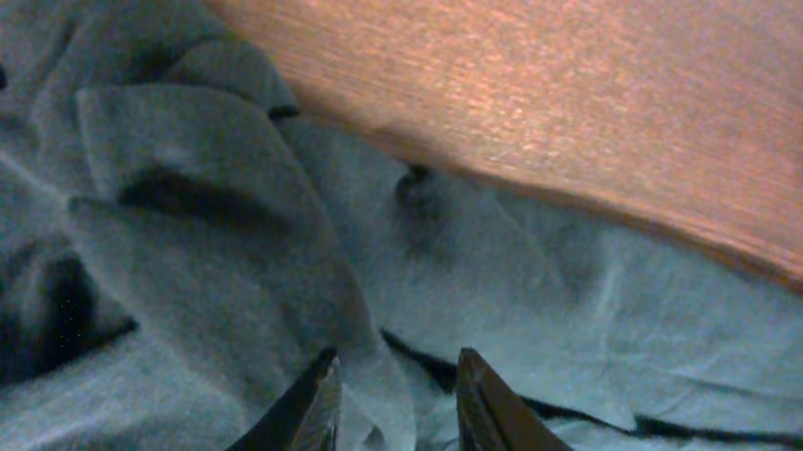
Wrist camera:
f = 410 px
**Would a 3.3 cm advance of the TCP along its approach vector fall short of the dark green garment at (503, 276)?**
Yes.

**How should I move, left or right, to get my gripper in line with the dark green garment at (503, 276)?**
Right.

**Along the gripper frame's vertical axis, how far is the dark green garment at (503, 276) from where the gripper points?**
2.0 cm down.

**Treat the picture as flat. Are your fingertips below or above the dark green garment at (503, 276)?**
Below.

